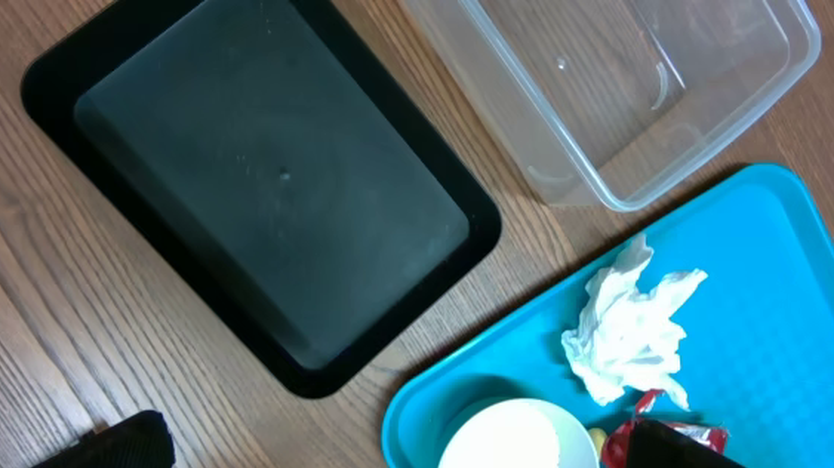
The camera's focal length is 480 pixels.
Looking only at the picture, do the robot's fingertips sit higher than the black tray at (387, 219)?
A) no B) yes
A)
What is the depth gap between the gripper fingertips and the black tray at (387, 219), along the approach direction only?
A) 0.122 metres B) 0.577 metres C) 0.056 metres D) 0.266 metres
D)
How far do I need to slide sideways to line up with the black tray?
left: 0.010 metres
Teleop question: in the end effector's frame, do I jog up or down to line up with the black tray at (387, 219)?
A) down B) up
A)
